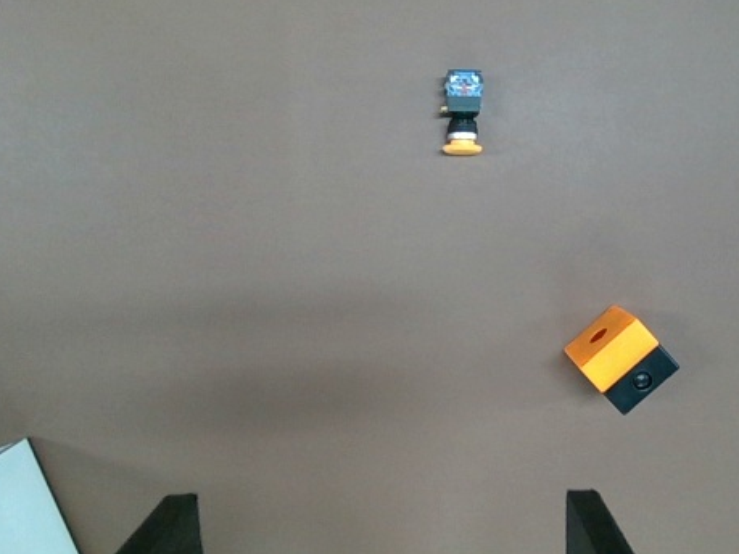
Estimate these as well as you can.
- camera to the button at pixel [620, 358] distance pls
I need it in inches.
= 22.2
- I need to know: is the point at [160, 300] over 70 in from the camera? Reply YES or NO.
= NO
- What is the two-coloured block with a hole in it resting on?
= It is resting on a plain grey-brown surface.
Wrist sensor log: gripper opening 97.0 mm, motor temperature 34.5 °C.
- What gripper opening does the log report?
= 97.0 mm
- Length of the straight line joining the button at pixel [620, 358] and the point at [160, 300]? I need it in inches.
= 18.5
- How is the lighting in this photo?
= The lighting is soft and somewhat dim, with blurry shadows on the surface.
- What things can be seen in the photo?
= A yellow-and-black block, a small push-button switch part, a pale panel or box corner, and two dark gripper fingers.
